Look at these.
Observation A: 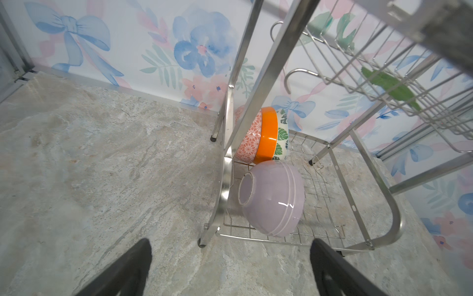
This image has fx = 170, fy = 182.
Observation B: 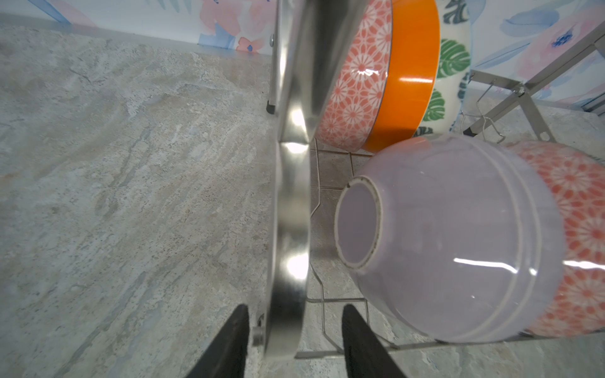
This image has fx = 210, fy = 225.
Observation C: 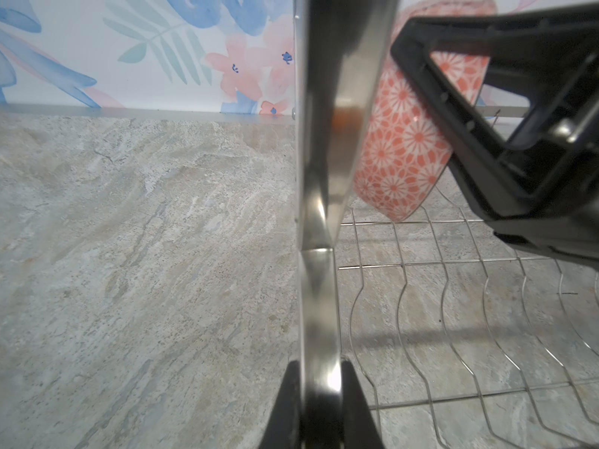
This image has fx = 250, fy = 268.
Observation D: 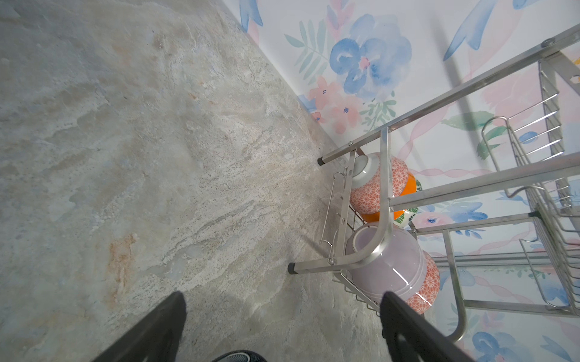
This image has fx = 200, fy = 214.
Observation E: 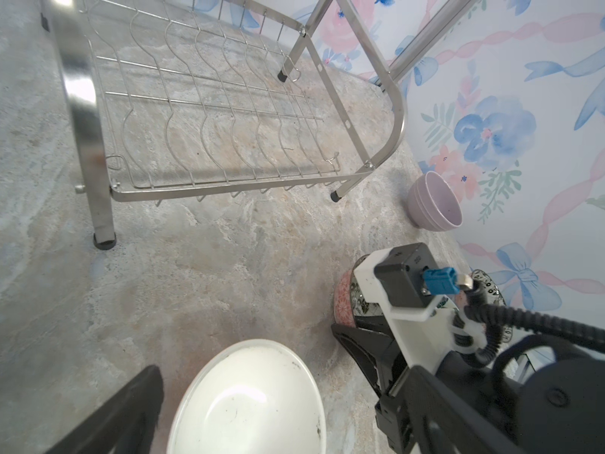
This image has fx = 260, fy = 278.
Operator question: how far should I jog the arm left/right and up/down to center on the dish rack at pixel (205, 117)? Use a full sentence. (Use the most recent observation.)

The in-plane displacement between the gripper axis and the dish rack at pixel (205, 117) amounts to 10.1 centimetres left and 6.4 centimetres up.

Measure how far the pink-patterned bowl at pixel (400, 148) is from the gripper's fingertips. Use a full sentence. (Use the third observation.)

The pink-patterned bowl at pixel (400, 148) sits 9.4 centimetres from the gripper's fingertips.

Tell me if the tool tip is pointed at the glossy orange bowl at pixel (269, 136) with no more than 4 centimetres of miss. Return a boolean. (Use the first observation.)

False

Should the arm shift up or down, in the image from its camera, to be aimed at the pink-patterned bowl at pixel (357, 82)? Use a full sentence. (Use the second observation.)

In the camera picture, the vertical way to aim at the pink-patterned bowl at pixel (357, 82) is up.

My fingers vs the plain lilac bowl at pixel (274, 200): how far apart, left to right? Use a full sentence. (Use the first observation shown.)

Laterally, the plain lilac bowl at pixel (274, 200) lies away from the gripper tips by 5.8 centimetres right.

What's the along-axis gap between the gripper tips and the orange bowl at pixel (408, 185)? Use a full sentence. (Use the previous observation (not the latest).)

The along-axis distance from the fingertips to the orange bowl at pixel (408, 185) works out to 24.1 centimetres.

